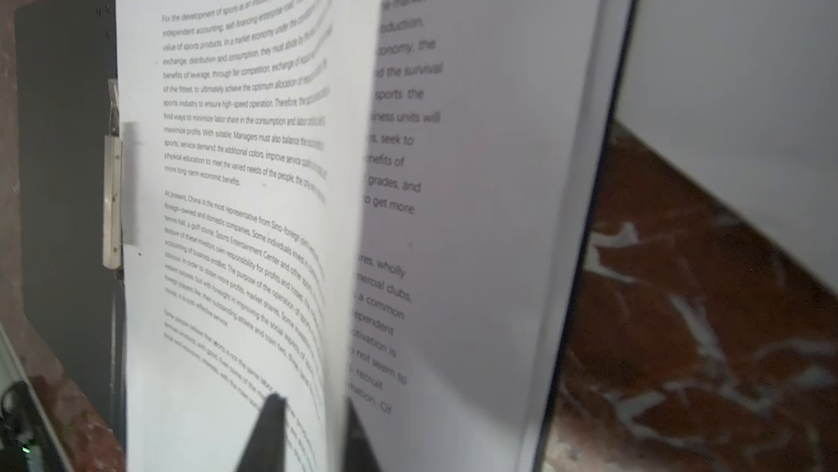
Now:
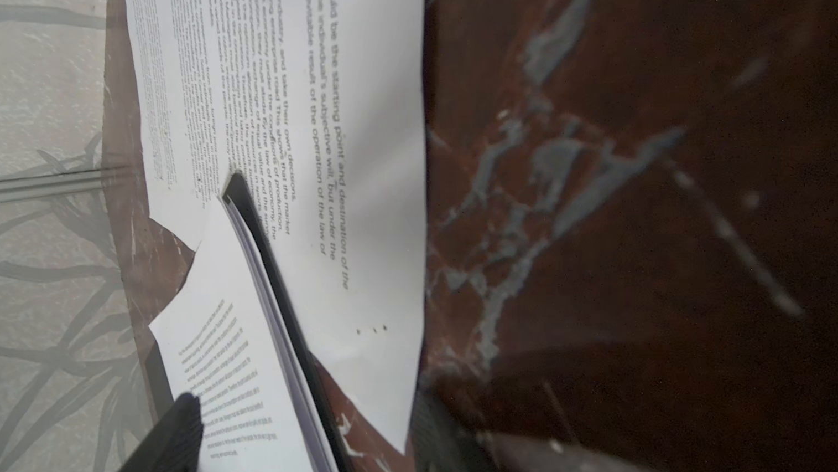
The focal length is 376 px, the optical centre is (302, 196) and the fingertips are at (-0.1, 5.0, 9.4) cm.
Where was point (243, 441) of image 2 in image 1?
[267, 174]
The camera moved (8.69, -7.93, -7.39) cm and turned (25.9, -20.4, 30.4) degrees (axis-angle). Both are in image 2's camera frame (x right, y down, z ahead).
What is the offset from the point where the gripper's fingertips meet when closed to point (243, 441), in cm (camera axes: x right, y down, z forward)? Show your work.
In image 1: (267, 174)
Lens distortion: small
Without the rotation = (267, 174) rotated by (-25.9, 20.4, -30.4) degrees = (444, 333)
Parallax in x = 444 - 243 = 201 px
Pixels from centre = 444 - 302 = 142 px
Depth = (focal length * move right - pixels from centre * move ahead) / parallax = (376 * 8.69 - 142 * (-7.39)) / 201 = (3267.44 - (-1049.38)) / 201 = 4316.82 / 201 = 21.5 cm
Right of the camera: about -3.4 cm
Down from the camera: about 13.1 cm
Offset = (right, down, depth) - fingertips = (-3.4, 13.1, 21.5) - (-0.1, 5.0, 9.4) = (-3.3, 8.1, 12.1) cm
Between the fingers? no
